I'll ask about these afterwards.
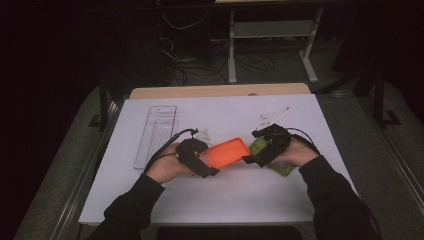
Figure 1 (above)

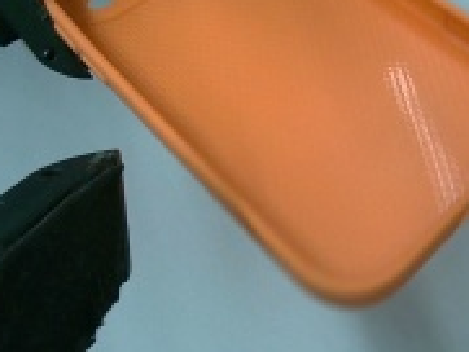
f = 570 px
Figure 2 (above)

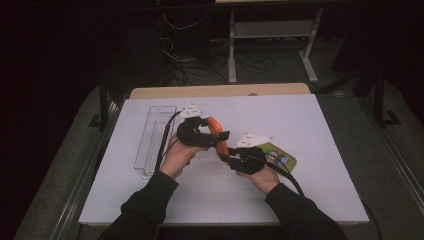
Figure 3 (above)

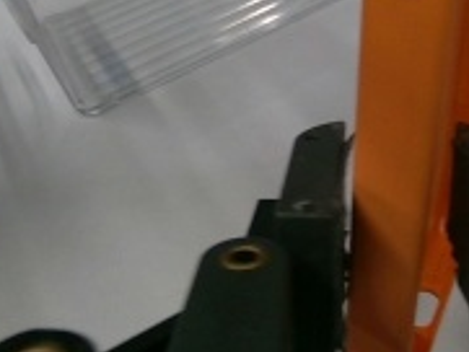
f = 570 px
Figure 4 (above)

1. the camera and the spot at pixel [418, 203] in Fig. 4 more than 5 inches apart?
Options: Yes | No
No
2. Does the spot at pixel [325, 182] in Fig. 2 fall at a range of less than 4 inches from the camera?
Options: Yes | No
No
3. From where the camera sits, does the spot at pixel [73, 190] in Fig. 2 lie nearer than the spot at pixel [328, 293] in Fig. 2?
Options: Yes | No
Yes
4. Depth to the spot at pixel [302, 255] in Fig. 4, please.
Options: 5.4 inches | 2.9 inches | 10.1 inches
2.9 inches
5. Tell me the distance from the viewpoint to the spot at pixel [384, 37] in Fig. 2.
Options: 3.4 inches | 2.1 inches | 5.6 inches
5.6 inches
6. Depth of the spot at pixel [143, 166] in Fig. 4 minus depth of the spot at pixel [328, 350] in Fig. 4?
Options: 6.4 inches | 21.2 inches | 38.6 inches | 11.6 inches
6.4 inches
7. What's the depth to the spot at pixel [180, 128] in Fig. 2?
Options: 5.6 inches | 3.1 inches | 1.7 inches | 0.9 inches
5.6 inches
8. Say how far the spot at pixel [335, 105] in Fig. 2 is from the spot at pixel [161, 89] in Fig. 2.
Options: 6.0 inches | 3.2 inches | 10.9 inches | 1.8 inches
1.8 inches
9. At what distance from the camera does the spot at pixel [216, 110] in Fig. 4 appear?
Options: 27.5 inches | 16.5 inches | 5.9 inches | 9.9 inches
9.9 inches
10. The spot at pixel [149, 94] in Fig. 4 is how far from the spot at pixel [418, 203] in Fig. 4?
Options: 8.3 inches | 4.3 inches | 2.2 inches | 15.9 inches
8.3 inches
